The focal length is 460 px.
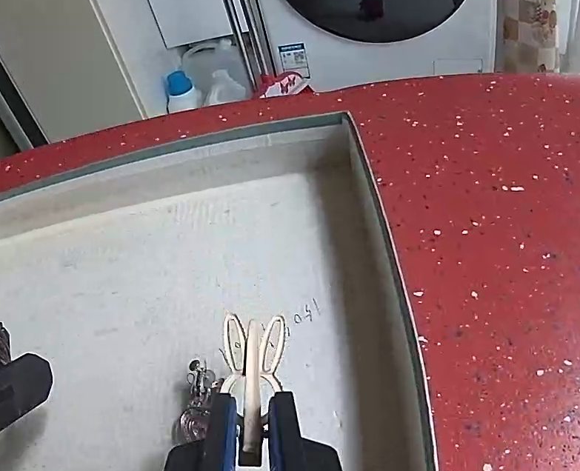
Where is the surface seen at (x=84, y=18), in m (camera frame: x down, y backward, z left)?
(-0.431, -0.741, 0.377)

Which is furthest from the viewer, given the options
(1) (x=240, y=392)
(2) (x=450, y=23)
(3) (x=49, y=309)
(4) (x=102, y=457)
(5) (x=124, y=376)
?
(2) (x=450, y=23)

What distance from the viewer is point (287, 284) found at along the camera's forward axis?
20.4 centimetres

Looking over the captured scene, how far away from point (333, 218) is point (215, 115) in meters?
0.15

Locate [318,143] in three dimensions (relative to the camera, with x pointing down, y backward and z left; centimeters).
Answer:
(-5.0, -24.3, -1.6)

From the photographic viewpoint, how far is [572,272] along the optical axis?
0.19 m

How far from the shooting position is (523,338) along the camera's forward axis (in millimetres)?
170

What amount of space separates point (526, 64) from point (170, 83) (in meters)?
0.97

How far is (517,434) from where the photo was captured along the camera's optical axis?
14.4 cm

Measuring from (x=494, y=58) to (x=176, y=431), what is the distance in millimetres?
1241

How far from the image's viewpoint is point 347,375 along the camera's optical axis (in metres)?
0.17

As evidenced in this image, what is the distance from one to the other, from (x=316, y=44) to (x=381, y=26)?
16.9 centimetres

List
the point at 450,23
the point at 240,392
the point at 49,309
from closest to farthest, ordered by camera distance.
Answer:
the point at 240,392, the point at 49,309, the point at 450,23

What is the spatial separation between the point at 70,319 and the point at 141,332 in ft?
0.15

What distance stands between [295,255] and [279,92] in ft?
2.82

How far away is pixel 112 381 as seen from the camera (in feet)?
0.60

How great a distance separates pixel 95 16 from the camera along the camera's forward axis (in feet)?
2.43

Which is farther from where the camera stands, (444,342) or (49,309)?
(49,309)

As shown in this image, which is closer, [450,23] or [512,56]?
[450,23]

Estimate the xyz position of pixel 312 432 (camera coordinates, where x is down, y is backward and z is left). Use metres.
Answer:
(0.071, -0.155, -0.009)

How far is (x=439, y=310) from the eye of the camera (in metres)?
0.19

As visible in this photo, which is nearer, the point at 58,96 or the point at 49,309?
the point at 49,309

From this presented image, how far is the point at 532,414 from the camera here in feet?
0.48
